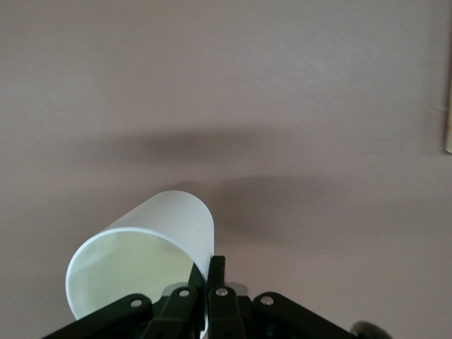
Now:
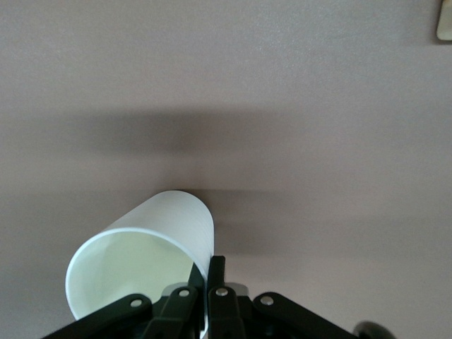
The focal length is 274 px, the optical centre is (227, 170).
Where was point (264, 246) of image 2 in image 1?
[325, 301]
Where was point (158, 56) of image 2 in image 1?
[244, 171]
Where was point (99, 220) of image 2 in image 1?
hidden
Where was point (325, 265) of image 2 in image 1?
[374, 315]
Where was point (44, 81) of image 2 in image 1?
[162, 190]
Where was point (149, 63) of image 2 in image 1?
[238, 175]
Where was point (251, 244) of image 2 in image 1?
[315, 299]
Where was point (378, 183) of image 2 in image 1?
[412, 251]
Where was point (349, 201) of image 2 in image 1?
[390, 265]
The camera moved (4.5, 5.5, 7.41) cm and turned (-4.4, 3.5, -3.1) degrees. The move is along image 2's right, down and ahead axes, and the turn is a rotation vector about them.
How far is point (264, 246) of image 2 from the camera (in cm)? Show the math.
Same point in image 1: (325, 301)
Lens distortion: small
Without the rotation = (325, 301) rotated by (4.4, -3.5, 3.1) degrees = (297, 278)
Shift in x = 297 − 264 = 33 px
Pixels from centre = 297 − 227 = 70 px
Depth = (focal length × move right − pixels from centre × move ahead) / shift = (274 × 4.5 − 70 × 7.41) / 33 = (1233 − 518.7) / 33 = 714.3 / 33 = 21.6 cm
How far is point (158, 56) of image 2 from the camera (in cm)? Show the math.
Same point in image 1: (244, 171)
Lens distortion: small
Without the rotation = (244, 171) rotated by (4.4, -3.5, 3.1) degrees = (228, 150)
Shift in y = 150 − 56 = 94 px
Pixels from centre = 150 − 170 = -20 px
Depth = (focal length × move down − pixels from centre × move ahead) / shift = (274 × 5.5 − (-20) × 7.41) / 94 = (1507 − (-148.2)) / 94 = 1655.2 / 94 = 17.6 cm
